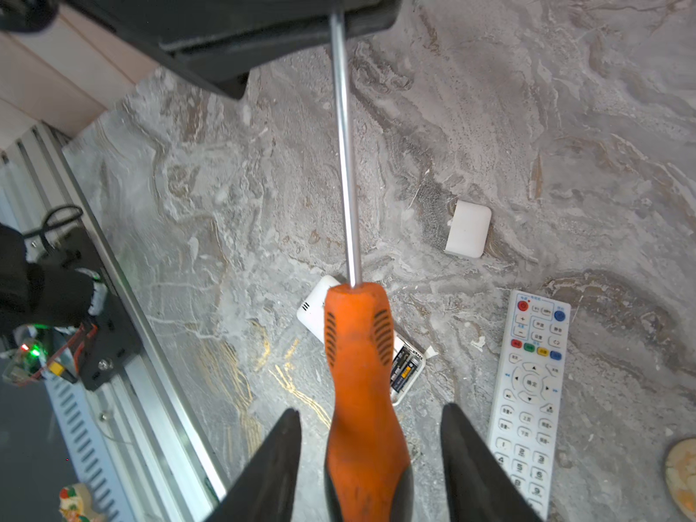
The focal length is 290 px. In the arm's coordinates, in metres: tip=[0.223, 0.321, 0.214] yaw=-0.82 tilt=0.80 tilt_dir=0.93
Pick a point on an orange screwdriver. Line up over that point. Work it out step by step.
Orange screwdriver: at (367, 479)
Spot straight below the gripper: (364, 422)
Offset right in the image ≈ 0.003 m
Offset up in the image ≈ -0.013 m
Image right, in the arm's axes = (cos(yaw), sin(yaw)) = (cos(-0.82), sin(-0.82)) = (0.682, -0.731)
Image up, in the arm's axes = (-sin(yaw), cos(yaw)) = (0.731, 0.682)
Move = offset right × image right + offset up × image up = 0.003 × (0.682, -0.731) + (-0.013) × (0.731, 0.682) = (-0.007, -0.011) m
New position = tip + move = (0.223, 0.321) + (-0.007, -0.011) = (0.216, 0.310) m
Distance to move = √((-0.007)² + (-0.011)²) = 0.013 m
Lined up to begin with (within 0.02 m)? 0.013 < 0.02, so yes
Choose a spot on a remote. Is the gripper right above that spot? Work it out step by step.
Remote: at (533, 352)
Spot straight below the gripper: (364, 422)
Offset right in the image ≈ 0.115 m
Offset up in the image ≈ 0.022 m
Image right, in the arm's axes = (cos(yaw), sin(yaw)) = (cos(-0.82), sin(-0.82)) = (0.682, -0.731)
Image up, in the arm's axes = (-sin(yaw), cos(yaw)) = (0.731, 0.682)
Move = offset right × image right + offset up × image up = 0.115 × (0.682, -0.731) + 0.022 × (0.731, 0.682) = (0.095, -0.069) m
New position = tip + move = (0.223, 0.321) + (0.095, -0.069) = (0.318, 0.252) m
Distance to move = √(0.095² + (-0.069)²) = 0.117 m
Lined up (within 0.02 m)? 0.117 ≥ 0.02, so no
